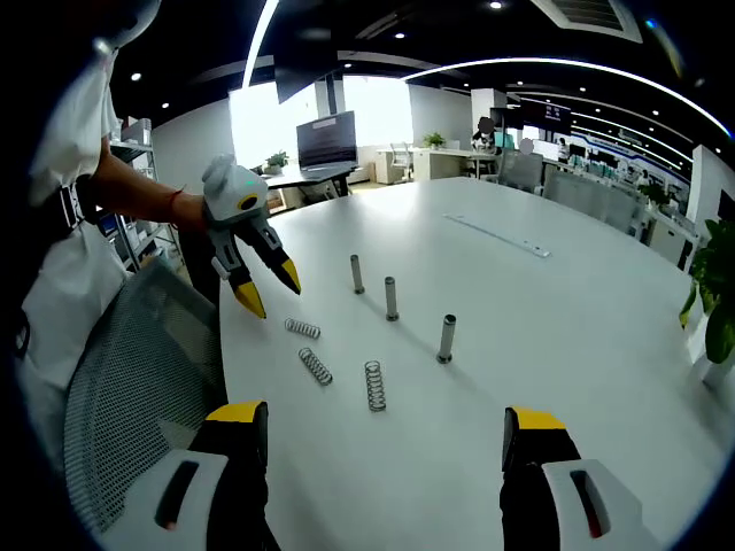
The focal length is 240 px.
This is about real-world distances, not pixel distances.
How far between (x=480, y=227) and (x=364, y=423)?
507 millimetres

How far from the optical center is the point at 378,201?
2.534ft

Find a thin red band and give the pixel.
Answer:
(172, 198)

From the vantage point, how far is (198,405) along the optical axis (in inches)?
7.93

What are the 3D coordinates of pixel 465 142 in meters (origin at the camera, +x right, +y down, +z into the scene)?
(2.154, -3.753, 4.986)

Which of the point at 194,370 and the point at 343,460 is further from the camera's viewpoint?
the point at 194,370

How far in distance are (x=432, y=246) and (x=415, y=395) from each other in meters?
0.33

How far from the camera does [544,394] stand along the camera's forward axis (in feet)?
0.63

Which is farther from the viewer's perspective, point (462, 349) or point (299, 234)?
point (299, 234)

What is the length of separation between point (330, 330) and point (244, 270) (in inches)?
5.15

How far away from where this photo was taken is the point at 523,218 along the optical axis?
59.3cm

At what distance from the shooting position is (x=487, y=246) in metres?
0.46

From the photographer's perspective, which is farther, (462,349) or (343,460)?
(462,349)

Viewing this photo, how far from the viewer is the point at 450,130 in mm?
4656

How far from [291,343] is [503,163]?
2.79 metres

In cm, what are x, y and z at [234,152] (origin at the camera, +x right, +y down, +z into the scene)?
(-241.0, -234.5, 302.5)

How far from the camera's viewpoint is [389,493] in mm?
142

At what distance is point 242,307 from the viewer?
354 millimetres
